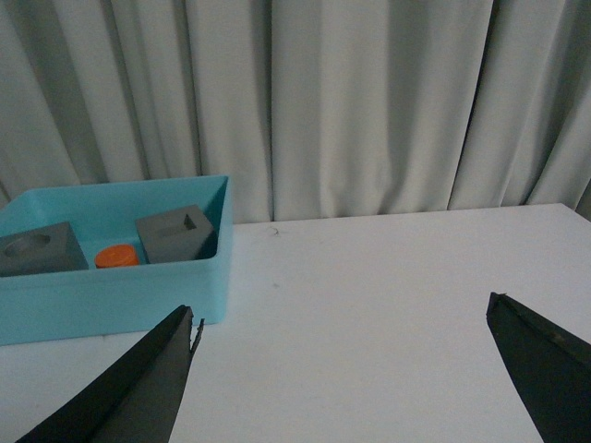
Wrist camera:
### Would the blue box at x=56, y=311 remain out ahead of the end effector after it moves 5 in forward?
Yes.

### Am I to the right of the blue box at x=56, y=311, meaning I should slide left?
Yes.

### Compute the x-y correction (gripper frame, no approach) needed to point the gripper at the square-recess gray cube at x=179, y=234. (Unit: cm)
15.9 cm left, then 17.8 cm down.

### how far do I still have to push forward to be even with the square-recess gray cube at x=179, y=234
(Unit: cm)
32.8 cm.

